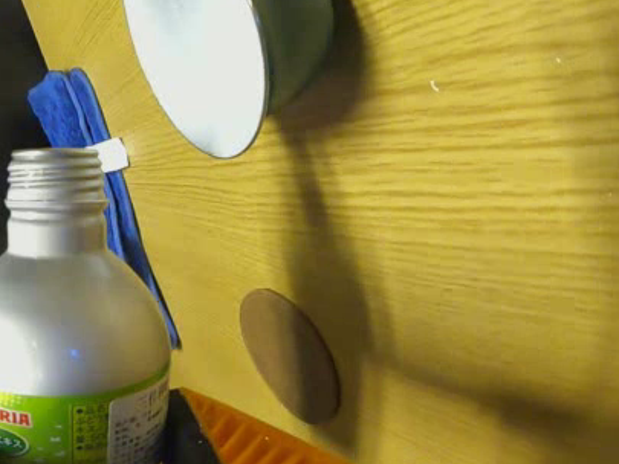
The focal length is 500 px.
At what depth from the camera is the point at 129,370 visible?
0.105m

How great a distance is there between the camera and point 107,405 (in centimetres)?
10.0

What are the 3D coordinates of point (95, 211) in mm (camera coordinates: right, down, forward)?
(-52, -5, 110)

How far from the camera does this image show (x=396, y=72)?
0.163 m

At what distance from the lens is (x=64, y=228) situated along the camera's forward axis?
103 mm

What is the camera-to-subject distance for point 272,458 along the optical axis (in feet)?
0.365

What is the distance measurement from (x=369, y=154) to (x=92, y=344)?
133mm

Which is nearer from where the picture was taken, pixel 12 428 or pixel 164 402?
pixel 12 428

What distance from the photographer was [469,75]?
142mm

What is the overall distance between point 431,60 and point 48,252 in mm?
132

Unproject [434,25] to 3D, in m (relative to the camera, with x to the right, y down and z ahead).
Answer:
(0.047, -0.068, 0.142)

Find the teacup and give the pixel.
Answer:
(222, 29)

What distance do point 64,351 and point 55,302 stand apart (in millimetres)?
13

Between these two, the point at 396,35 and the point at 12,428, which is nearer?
the point at 12,428

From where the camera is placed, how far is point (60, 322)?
9.6 centimetres

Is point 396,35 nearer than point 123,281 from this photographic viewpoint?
No

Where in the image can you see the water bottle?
(57, 380)

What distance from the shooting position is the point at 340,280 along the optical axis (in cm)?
24.1

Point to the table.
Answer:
(459,121)

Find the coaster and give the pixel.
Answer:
(289, 356)

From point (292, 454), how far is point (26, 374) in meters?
0.069
